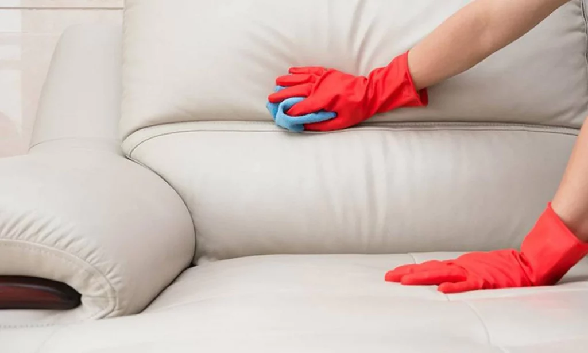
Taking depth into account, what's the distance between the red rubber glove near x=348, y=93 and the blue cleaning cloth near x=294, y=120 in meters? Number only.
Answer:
0.09
